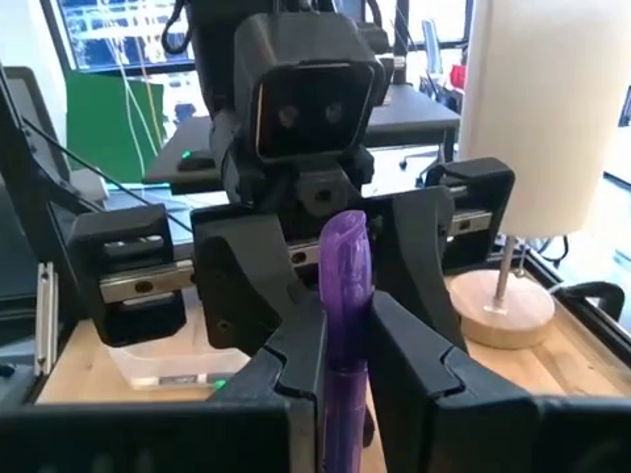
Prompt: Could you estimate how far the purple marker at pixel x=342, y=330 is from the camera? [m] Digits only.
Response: 0.093

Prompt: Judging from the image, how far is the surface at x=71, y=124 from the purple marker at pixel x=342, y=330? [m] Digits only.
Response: 3.659

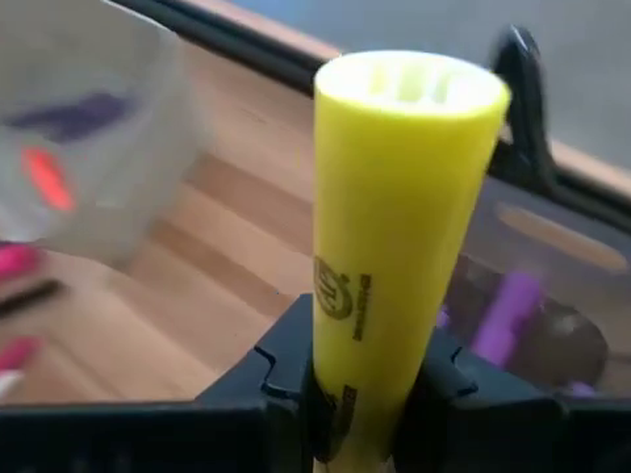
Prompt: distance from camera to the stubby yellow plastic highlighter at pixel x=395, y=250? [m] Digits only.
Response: 0.049

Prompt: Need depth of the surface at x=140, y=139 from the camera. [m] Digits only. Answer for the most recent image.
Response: 0.225

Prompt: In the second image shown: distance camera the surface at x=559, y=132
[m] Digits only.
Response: 0.269

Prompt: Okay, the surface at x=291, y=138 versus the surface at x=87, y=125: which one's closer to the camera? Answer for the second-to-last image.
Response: surface at x=291, y=138

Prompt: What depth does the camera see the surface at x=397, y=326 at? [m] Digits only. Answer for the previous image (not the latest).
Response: 0.084

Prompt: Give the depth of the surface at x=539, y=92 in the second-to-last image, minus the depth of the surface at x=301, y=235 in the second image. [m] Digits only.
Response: 0.140

